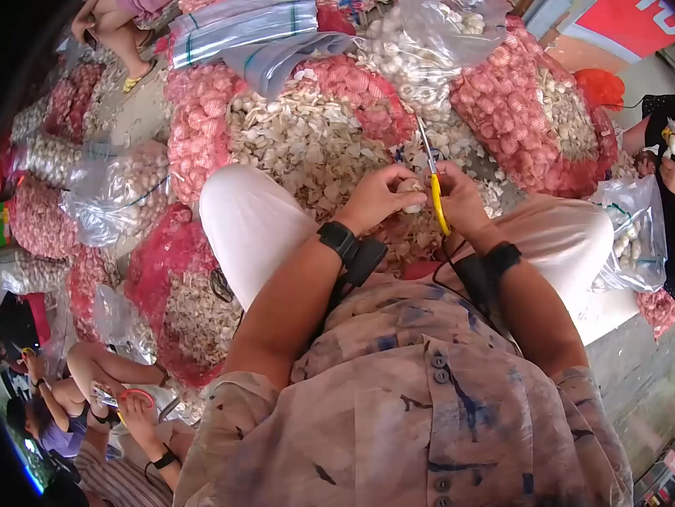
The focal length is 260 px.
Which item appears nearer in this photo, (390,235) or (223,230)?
(223,230)

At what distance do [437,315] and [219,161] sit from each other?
596 mm

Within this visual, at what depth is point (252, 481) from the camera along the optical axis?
11.4cm

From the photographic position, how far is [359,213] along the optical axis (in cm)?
36.1

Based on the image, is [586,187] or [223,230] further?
[586,187]

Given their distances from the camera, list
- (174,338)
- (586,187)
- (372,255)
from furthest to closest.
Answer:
(174,338) > (586,187) > (372,255)

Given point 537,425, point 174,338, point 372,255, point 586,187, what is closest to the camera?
point 537,425

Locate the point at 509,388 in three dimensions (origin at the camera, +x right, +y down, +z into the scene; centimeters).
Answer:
(12.3, 9.8, 14.0)

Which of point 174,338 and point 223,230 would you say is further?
point 174,338

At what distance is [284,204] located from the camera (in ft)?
1.26

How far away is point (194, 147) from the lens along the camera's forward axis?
1.827 feet

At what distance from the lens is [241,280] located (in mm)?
367

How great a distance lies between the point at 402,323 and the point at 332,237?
0.489 feet

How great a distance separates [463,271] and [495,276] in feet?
0.16

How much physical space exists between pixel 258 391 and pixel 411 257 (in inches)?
19.68

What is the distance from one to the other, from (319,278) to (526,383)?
0.27 m

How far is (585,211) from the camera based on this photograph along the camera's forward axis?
270 mm

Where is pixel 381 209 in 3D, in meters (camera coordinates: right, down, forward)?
(0.062, -0.063, 0.365)

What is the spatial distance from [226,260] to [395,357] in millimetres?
284

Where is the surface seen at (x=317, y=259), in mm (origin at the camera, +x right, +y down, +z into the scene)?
(-27, 8, 344)

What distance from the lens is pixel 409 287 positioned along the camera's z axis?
335 millimetres

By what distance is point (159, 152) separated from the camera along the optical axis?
26.77 inches

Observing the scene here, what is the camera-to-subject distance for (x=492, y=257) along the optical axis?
0.30 metres
